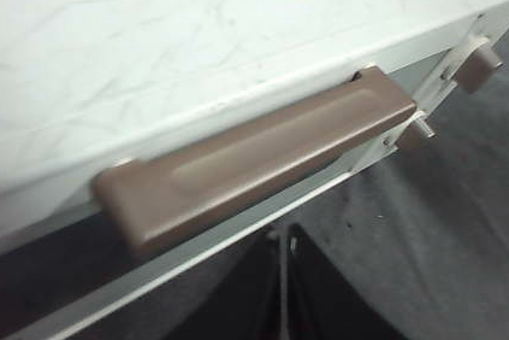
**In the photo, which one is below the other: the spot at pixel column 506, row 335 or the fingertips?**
The spot at pixel column 506, row 335.

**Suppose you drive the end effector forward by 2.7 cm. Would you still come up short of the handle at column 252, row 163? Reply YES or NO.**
YES.

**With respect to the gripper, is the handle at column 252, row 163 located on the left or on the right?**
Left.

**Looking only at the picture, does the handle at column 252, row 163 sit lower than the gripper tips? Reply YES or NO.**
NO.

